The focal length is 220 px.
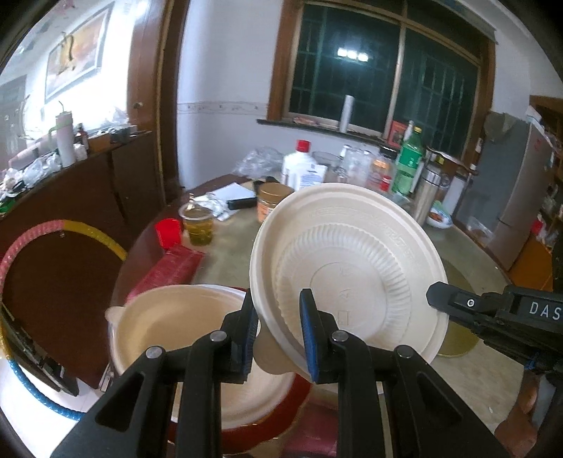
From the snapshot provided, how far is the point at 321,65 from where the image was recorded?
1273 millimetres

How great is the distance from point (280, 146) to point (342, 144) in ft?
1.554

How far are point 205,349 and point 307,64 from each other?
186.3cm

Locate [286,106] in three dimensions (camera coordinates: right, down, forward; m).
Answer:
(0.056, -1.026, 1.471)

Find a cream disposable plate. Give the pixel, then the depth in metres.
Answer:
[352,268], 0.162 metres

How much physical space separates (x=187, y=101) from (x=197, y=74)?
0.254 m

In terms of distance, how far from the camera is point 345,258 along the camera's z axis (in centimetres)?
16.4

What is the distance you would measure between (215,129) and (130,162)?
77.6 centimetres

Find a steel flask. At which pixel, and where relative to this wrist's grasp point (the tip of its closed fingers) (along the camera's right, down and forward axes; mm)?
[428,197], offset (441, -154, 393)

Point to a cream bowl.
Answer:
(197, 335)

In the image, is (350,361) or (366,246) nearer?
(350,361)

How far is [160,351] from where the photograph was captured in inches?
2.53

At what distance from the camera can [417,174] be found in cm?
80.7

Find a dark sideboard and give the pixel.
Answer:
(70, 197)

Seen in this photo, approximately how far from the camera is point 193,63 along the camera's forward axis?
3.938ft

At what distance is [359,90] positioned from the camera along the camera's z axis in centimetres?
133.4

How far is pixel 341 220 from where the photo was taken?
164mm

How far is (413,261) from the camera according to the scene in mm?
149

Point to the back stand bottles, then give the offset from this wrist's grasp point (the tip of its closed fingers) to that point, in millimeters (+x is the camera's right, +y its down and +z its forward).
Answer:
[303,166], offset (44, -165, 246)

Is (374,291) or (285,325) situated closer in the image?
(285,325)

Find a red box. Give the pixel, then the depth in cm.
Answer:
[169, 271], 34.3 cm

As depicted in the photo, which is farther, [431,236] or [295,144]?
[295,144]

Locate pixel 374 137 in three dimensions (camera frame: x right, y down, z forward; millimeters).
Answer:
(742, -778, 1440)
